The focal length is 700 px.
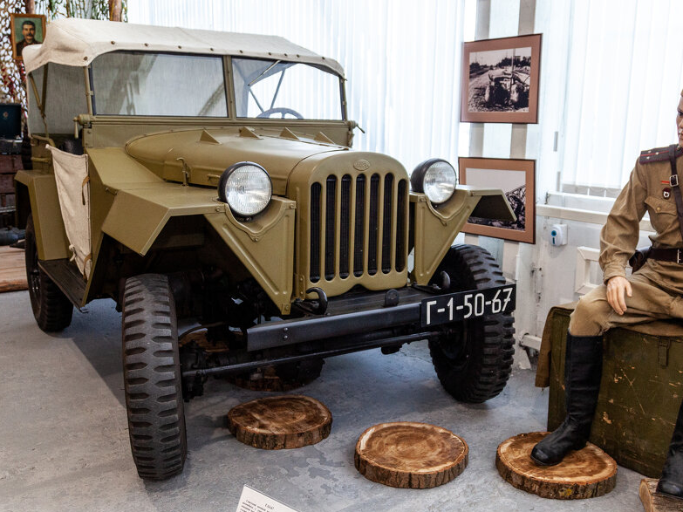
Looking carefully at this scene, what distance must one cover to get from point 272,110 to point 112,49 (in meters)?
0.89

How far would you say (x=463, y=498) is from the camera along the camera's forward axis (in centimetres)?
248

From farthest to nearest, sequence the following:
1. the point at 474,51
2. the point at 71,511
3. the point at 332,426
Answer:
the point at 474,51 > the point at 332,426 > the point at 71,511

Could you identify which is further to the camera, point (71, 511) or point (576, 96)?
point (576, 96)

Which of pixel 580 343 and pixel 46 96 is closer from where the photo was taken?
pixel 580 343

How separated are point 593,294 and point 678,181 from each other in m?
0.51

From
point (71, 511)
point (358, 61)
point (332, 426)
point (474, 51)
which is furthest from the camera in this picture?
point (358, 61)

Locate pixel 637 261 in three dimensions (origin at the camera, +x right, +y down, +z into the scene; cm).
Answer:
(117, 2, 272)

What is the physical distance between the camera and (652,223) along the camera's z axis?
266 cm

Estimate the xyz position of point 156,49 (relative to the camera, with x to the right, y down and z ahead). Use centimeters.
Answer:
(-92, -103, 350)

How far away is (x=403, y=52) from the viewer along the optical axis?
172 inches

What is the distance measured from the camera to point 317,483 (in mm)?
2589

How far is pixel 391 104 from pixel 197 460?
2.67 meters

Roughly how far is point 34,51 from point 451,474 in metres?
3.39

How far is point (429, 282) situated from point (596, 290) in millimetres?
744

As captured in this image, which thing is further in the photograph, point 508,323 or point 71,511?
point 508,323

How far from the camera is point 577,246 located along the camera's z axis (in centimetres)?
349

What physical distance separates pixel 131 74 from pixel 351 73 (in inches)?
68.8

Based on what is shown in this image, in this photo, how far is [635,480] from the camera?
8.52ft

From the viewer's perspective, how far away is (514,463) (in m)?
2.59

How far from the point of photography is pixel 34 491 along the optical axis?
256cm

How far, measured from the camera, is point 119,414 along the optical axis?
3.23 metres

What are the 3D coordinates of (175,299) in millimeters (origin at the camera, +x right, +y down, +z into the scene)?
(-694, 183, 2939)
